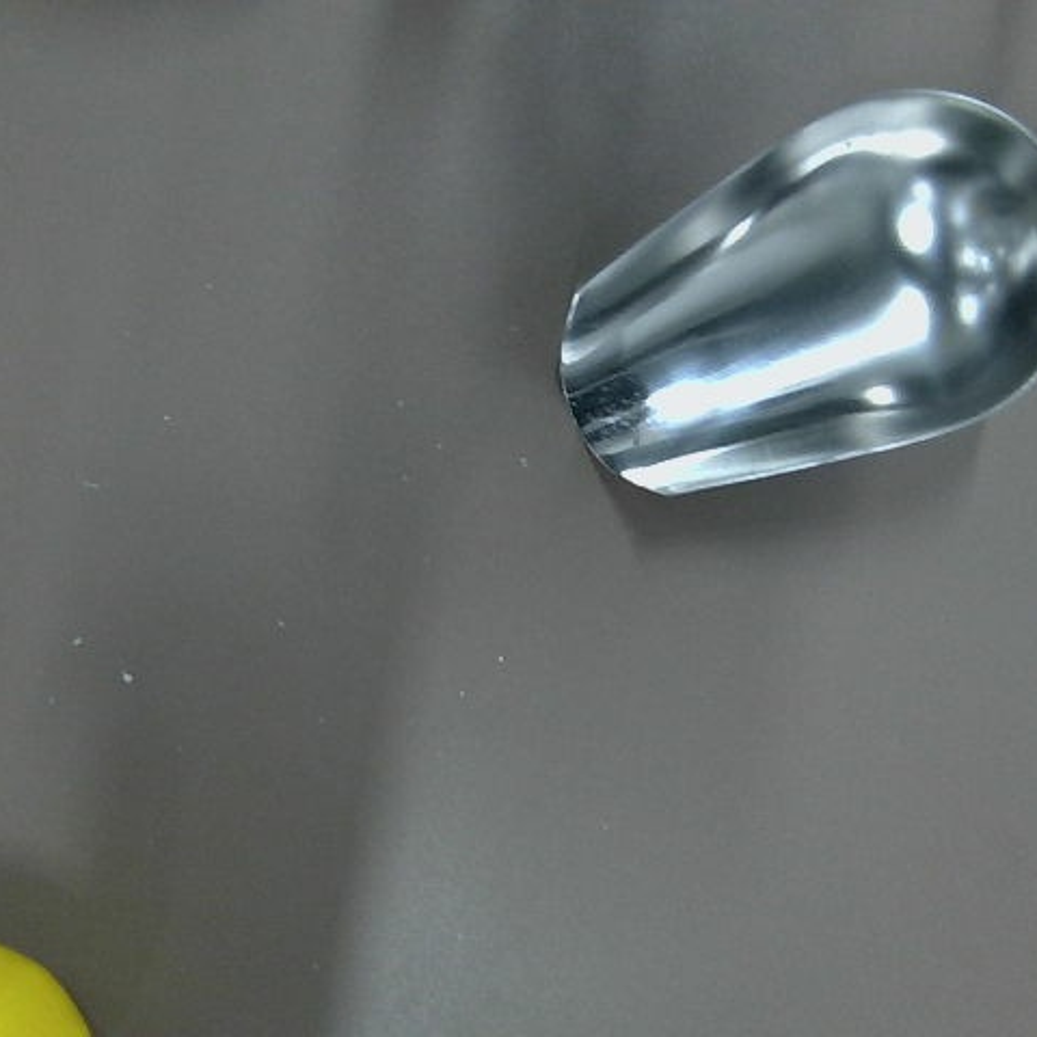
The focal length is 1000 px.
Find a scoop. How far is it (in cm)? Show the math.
Pixel: (852, 301)
Edge pixels: (819, 120), (926, 440)
Size in pixels = sqrt((926 - 819)^2 + (440 - 120)^2) = 337 px
Real size ≈ 10.1 cm
Distance from the camera = focal length * real size / size in pixels = 1000 * 10.1 / 337 = 30.0 cm
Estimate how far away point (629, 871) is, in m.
0.32
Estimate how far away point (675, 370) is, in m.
0.30
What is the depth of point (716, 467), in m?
0.31
